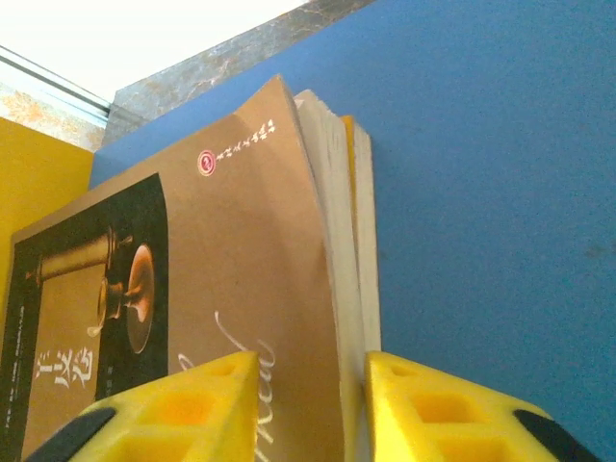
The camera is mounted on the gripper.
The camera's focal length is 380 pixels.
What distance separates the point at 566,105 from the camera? 0.098 m
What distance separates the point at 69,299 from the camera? 0.165 m
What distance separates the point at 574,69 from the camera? 0.098 m
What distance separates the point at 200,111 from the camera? 0.196 m
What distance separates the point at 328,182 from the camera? 0.097 m
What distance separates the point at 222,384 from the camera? 0.072 m
